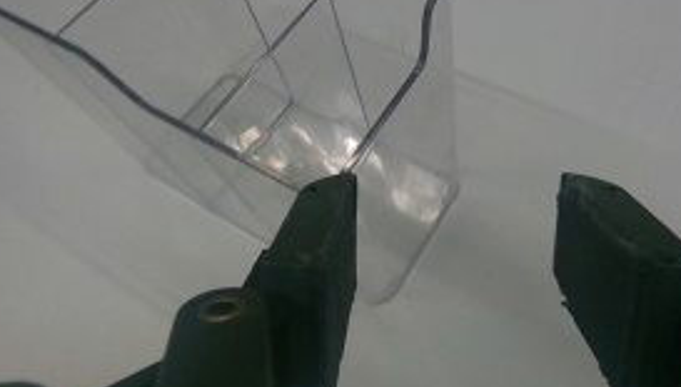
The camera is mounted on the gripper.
The distance between the lens and the box near 193,46 is 24 cm.
The range from the camera to the spot at pixel 330,275 is 8 cm.
From the camera's viewpoint, the closer of the spot at pixel 515,220 and the spot at pixel 505,68 is the spot at pixel 515,220.
